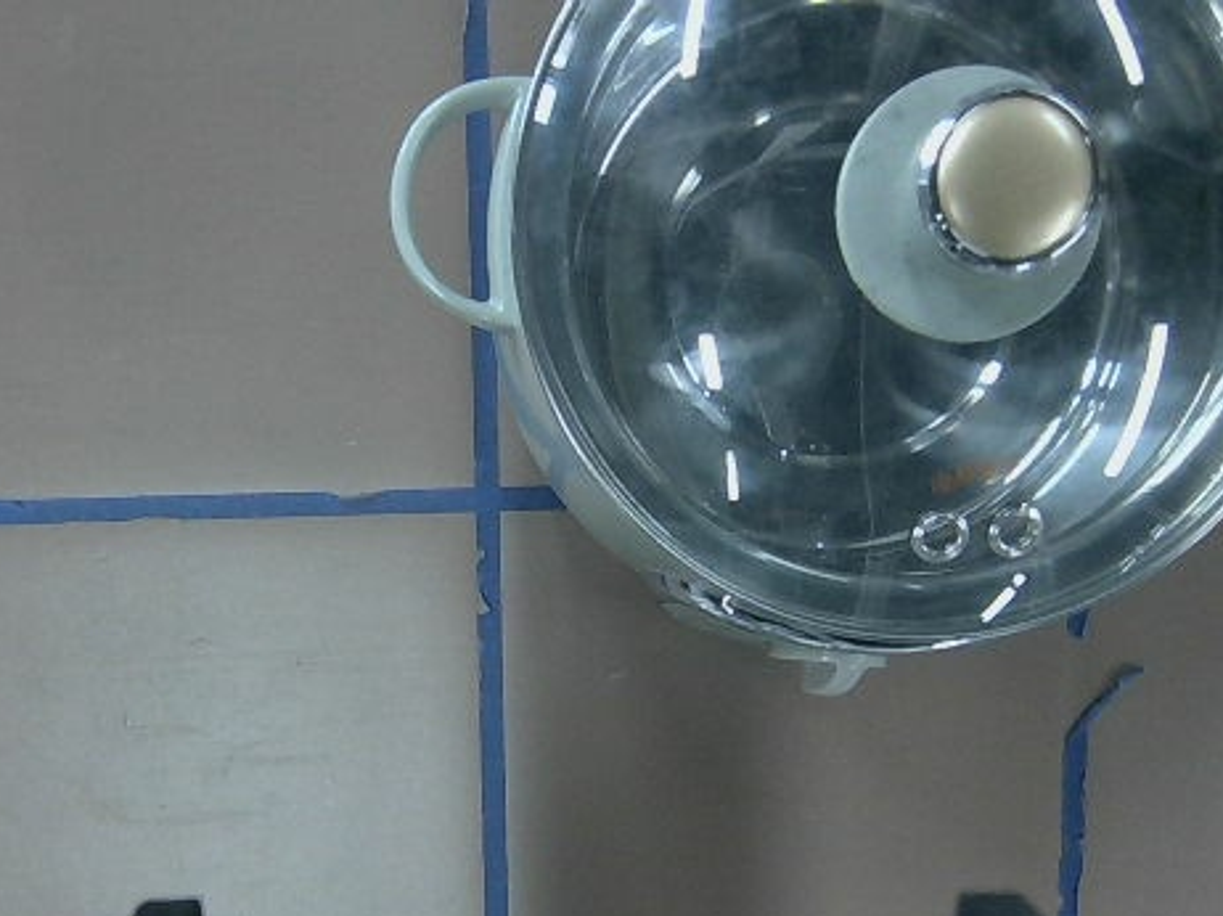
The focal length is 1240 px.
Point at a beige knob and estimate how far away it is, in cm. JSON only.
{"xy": [1015, 165], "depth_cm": 29.1}
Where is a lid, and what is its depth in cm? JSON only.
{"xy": [917, 297], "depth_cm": 31.3}
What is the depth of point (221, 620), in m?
0.499
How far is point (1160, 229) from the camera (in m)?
0.371
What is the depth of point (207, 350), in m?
0.488
